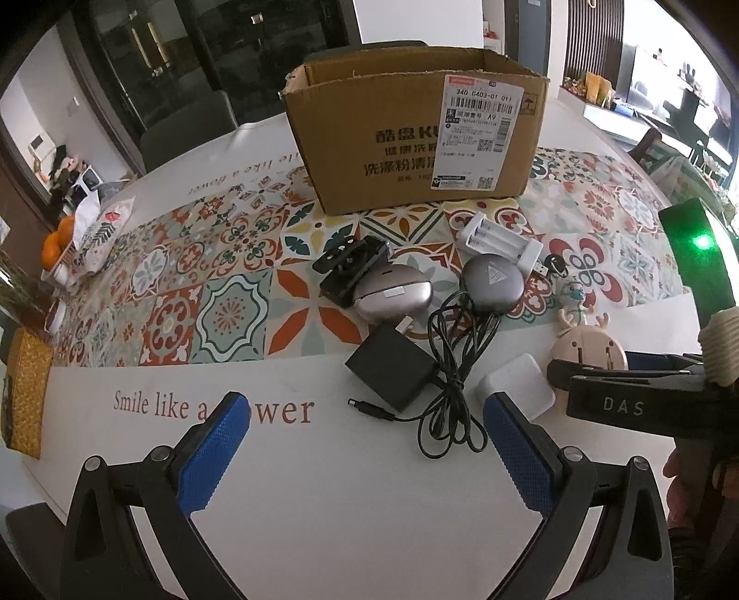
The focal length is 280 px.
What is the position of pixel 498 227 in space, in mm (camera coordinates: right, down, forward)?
(130, -86, 251)

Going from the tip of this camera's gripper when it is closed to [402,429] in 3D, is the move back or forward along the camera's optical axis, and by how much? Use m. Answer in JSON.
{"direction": "forward", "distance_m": 0.059}

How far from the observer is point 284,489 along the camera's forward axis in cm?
18.0

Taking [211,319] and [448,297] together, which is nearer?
[448,297]

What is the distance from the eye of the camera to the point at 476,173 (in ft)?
0.80

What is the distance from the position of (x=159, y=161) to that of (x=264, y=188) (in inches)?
23.82

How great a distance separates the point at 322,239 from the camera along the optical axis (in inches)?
11.38

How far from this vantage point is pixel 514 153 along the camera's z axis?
21.9 centimetres

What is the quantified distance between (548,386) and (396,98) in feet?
0.79

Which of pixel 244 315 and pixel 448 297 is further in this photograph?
pixel 244 315

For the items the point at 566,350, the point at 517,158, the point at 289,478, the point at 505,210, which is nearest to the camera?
the point at 566,350

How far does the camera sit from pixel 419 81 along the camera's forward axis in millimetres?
161

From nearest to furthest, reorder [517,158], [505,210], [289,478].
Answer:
[289,478], [517,158], [505,210]

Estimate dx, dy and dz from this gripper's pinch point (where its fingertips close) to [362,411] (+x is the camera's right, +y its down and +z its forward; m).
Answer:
(-0.003, 0.035, 0.065)

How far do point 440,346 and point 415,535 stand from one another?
146mm

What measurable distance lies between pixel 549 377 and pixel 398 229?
0.20 metres

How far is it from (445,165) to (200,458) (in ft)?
0.92

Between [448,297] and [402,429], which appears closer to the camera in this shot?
[402,429]

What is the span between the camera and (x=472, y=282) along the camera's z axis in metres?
0.21

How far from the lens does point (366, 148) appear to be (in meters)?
0.22

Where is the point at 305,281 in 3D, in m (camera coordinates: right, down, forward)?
(-0.059, -0.031, 0.266)

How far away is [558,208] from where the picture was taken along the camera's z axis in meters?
0.27

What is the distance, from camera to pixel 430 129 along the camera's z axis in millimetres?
202

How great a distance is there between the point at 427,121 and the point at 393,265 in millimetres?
130

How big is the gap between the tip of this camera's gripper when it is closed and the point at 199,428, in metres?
0.08

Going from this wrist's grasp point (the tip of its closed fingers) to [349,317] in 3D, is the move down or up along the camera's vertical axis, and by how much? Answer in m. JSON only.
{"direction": "up", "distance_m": 0.032}

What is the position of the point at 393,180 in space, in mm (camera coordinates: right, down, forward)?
(26, -129, 253)
